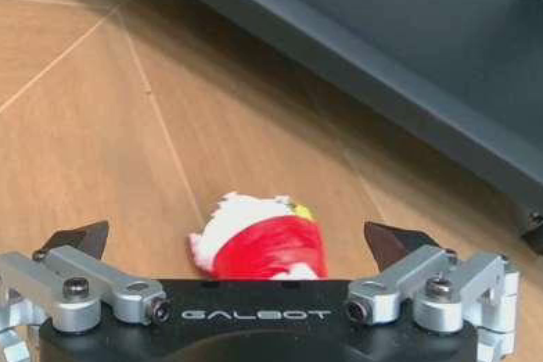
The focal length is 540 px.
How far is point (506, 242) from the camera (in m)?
0.409
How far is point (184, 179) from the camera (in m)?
0.307
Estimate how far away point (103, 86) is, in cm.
32.5
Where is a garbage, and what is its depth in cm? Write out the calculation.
Pixel: (256, 239)
Edge pixels: (190, 236), (322, 236)
Span in pixels = 322 − 190 = 132 px
Actual span ≈ 6.3 cm
Distance = focal length × actual span ÷ span in pixels = 540 × 6.3 ÷ 132 = 25.8 cm
